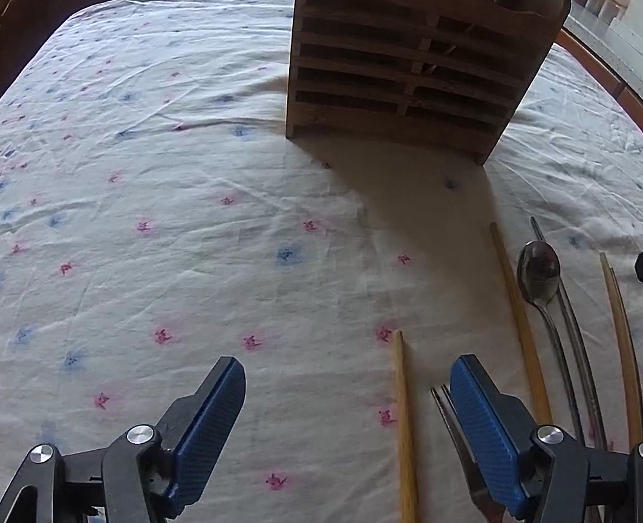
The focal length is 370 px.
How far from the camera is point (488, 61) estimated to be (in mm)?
175

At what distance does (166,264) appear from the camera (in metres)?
0.166

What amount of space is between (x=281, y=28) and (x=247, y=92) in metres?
0.130

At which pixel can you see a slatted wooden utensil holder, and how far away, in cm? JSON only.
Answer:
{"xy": [411, 48], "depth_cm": 17.3}

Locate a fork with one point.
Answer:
(476, 479)

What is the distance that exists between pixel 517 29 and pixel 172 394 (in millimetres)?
244

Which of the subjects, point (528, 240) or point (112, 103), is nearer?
point (528, 240)

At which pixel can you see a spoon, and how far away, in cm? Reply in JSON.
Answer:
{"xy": [541, 266], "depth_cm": 17.7}

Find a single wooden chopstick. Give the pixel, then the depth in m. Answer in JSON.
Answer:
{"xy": [404, 473], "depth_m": 0.128}

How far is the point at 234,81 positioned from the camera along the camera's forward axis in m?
0.253

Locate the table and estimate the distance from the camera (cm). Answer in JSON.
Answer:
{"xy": [120, 230], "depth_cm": 17.2}

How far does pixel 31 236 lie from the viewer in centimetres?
16.3

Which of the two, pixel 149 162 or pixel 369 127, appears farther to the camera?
pixel 369 127

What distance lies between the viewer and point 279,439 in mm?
132

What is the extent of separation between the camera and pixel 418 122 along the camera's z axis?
21.5 centimetres

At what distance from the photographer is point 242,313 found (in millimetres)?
158

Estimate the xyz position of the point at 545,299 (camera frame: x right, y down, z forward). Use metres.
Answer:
(0.123, 0.021, 0.179)

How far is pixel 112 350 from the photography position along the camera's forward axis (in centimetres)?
14.0

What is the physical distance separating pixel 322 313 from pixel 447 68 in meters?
0.151

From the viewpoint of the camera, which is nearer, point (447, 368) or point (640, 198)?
point (447, 368)

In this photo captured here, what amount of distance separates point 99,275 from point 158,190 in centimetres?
5.8

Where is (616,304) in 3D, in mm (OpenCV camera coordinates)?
(193, 28, 188)
